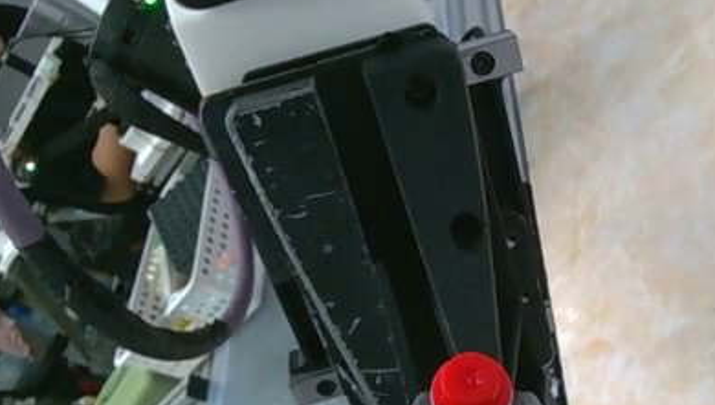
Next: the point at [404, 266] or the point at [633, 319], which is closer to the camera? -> The point at [404, 266].
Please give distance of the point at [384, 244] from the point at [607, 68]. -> 42.0 cm.
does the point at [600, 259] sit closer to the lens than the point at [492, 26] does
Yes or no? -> Yes.
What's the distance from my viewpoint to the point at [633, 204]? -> 47.1 cm.
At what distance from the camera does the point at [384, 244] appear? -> 18.7 cm.
